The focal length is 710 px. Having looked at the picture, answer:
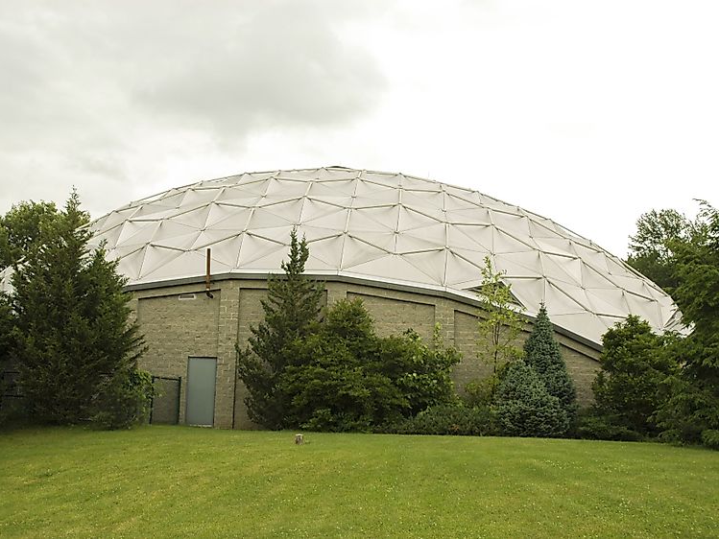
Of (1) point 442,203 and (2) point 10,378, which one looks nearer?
(2) point 10,378

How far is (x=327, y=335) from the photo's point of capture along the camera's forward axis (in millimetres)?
22264

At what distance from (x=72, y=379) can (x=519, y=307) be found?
47.8 feet

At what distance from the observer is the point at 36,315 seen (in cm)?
2034

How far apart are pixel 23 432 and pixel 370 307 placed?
450 inches

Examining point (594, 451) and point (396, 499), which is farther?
point (594, 451)

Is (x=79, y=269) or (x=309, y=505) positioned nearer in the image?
(x=309, y=505)

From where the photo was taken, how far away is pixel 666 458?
48.7ft

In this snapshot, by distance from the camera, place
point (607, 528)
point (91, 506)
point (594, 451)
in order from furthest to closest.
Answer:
point (594, 451) > point (91, 506) > point (607, 528)

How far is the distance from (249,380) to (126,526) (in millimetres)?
11178

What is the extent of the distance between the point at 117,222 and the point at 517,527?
27.3 metres

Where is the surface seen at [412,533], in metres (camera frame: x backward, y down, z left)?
(-10.47, 3.87, -0.77)

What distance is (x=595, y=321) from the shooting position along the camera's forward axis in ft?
86.1

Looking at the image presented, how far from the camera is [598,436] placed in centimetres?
2102

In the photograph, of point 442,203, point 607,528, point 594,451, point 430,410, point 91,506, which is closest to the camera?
point 607,528

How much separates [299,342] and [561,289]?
11.2m

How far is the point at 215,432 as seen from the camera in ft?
69.4

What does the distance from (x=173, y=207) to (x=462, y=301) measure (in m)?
15.6

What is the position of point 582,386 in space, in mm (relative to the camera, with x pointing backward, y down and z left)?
(-24724, 4038, -7642)

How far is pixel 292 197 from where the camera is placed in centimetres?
3203

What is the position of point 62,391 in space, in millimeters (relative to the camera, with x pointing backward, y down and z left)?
(-19928, 3448, 8355)

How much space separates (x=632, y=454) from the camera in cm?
1560

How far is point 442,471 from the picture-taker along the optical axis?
13542mm
